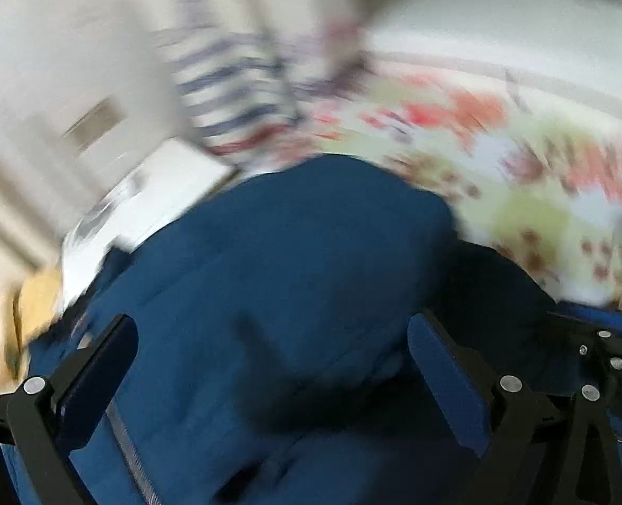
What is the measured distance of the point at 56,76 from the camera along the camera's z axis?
2.029 ft

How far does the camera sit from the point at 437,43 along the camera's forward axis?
1.051ft

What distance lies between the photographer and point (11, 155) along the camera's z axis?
625 mm

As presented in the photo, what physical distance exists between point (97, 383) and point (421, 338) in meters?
0.105

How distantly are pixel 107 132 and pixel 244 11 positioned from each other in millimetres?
633

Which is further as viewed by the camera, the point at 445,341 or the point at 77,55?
the point at 77,55

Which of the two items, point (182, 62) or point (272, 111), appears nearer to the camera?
point (182, 62)

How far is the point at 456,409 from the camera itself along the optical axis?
76 mm

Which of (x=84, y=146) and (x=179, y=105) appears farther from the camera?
(x=179, y=105)

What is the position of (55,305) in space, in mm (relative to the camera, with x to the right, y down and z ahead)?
(-642, 155, 635)

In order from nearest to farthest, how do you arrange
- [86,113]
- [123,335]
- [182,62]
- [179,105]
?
[123,335], [182,62], [86,113], [179,105]

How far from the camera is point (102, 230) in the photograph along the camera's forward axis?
719mm

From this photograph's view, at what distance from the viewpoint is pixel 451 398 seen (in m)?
0.081

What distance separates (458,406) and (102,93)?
1075 mm

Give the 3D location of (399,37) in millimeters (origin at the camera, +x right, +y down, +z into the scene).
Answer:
(126, -279, 350)

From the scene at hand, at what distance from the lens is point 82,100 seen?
714mm

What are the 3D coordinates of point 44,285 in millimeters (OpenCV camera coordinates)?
(-750, 115, 693)

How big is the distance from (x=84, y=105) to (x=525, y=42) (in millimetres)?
1064

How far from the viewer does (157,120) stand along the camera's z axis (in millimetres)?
905

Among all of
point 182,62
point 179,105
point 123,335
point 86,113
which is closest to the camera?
point 123,335

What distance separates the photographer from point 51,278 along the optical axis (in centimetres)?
70.6

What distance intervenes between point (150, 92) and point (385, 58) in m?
0.796

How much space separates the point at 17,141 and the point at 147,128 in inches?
17.36
